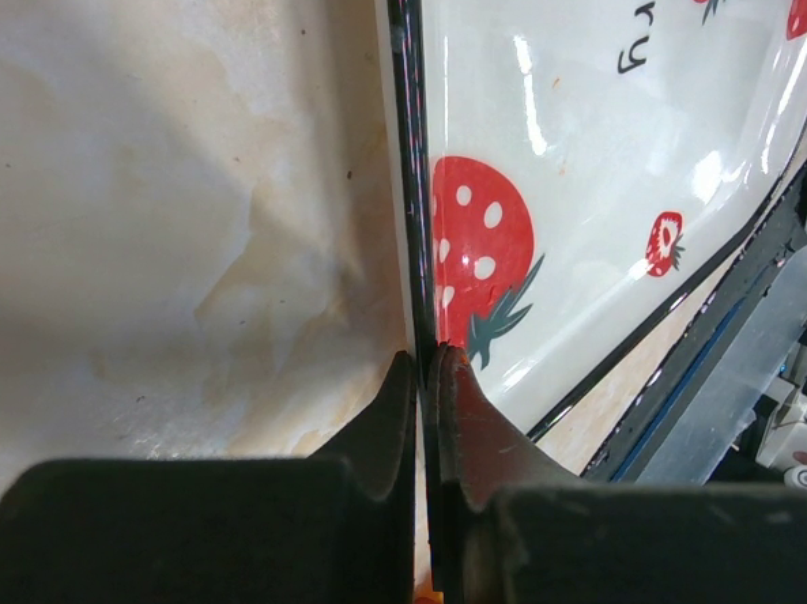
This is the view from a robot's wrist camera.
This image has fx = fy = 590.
Along the gripper's axis, how far is the strawberry-printed tray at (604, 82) ahead of the jaws, in inches? Tell me briefly.
That'd be 2.8 inches.

Right or left: which way to slide the gripper toward the strawberry-printed tray? Tell me briefly.
Easy: right.

